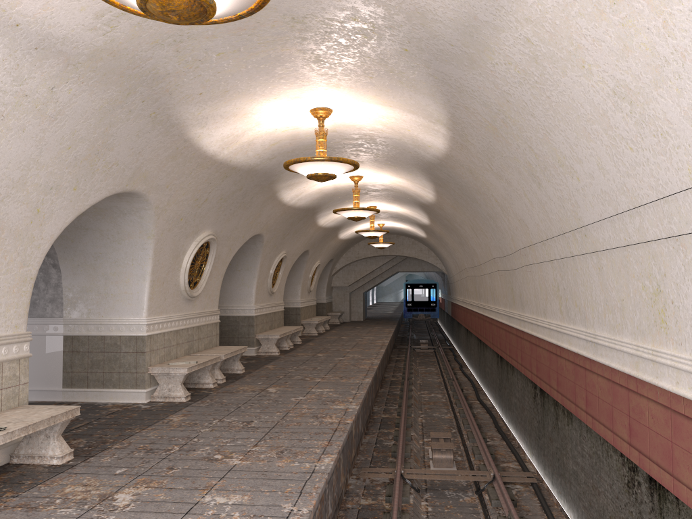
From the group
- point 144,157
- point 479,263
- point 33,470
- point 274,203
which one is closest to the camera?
point 33,470

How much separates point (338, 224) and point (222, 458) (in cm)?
1399

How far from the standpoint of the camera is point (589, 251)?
5326 mm

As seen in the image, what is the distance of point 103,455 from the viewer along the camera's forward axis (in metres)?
5.97

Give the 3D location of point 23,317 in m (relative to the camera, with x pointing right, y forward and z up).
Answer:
(-3.24, 6.02, -0.58)

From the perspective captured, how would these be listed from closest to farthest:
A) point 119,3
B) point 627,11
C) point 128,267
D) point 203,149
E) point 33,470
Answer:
point 627,11 < point 119,3 < point 33,470 < point 203,149 < point 128,267

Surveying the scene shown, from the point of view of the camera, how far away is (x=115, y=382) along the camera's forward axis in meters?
8.79

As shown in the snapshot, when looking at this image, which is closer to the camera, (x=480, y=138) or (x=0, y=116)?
(x=0, y=116)

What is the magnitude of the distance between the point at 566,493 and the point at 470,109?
4.64m

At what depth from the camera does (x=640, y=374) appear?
14.5ft

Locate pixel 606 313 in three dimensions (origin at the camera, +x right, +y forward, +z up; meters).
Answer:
(2.25, 5.17, -0.46)

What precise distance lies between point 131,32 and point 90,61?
437 mm

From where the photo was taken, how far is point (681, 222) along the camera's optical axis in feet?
11.3

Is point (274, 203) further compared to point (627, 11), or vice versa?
point (274, 203)

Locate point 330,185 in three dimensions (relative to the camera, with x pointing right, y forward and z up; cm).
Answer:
(-35, 1332, 164)

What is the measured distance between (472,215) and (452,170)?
200 centimetres

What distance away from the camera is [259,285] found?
15.1 meters

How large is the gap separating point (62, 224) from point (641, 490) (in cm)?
598

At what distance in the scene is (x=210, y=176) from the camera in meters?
8.87

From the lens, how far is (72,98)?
5.24 m

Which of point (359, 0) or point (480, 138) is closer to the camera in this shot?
point (359, 0)

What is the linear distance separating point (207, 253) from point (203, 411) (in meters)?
3.51

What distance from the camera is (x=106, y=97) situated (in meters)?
5.57
